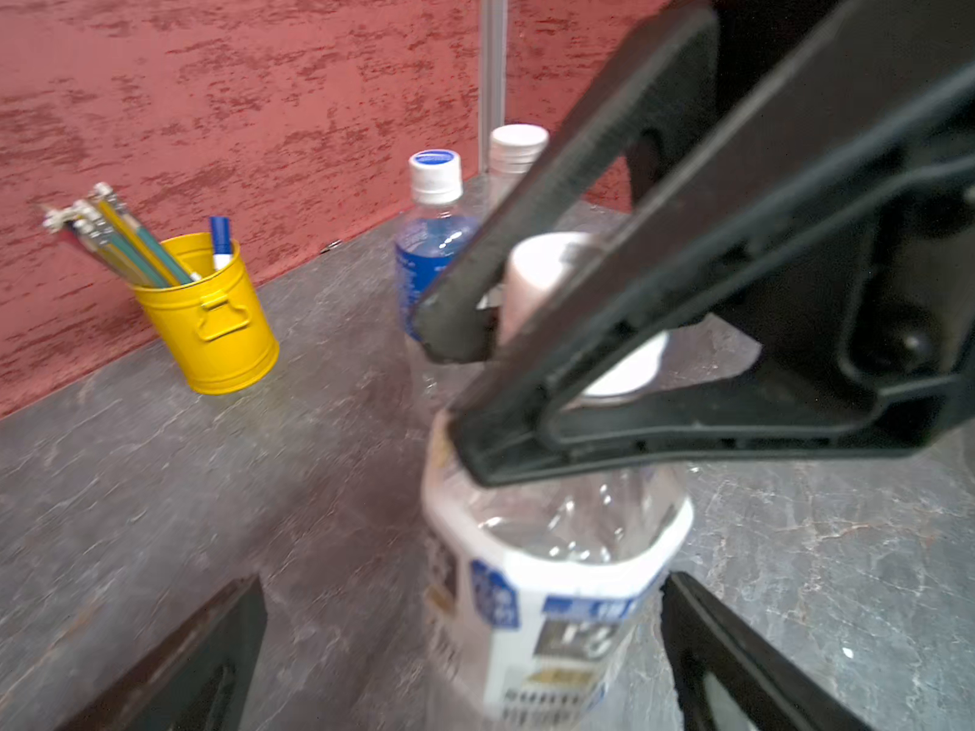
[request] What's the minimum gripper opening that fits around the ribbed white cap at (436,169), in centimetres? Answer in a sentence.
[reply] For the ribbed white cap at (436,169), the width is 3.1 cm.
[request] Can you tell me whether the yellow pencil cup at (209,321) or the ribbed white cap at (436,169) is closer to the camera? Answer in a sentence.
[reply] In the comparison between the yellow pencil cup at (209,321) and the ribbed white cap at (436,169), the closer to the camera is the ribbed white cap.
